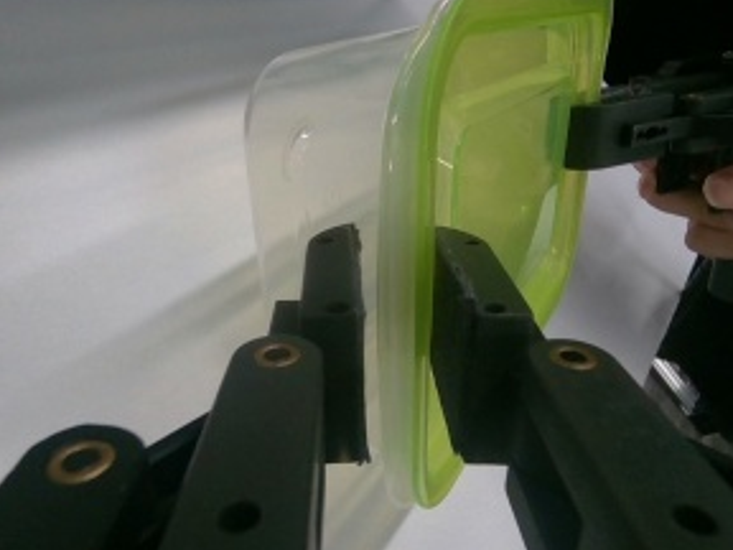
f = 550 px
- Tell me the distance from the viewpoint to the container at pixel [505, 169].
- about 0.193 metres
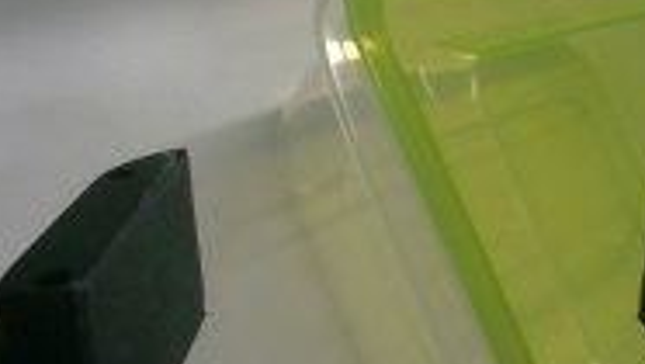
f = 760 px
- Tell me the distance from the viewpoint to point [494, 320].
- about 0.109 metres
